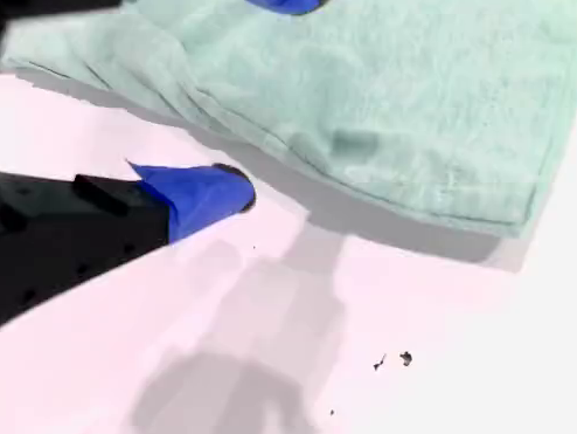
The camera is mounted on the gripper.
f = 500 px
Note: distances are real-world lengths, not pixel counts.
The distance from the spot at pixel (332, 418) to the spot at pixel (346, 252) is 5 centimeters.
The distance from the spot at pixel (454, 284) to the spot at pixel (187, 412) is 9 centimeters.
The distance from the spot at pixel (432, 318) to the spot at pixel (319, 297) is 3 centimeters.
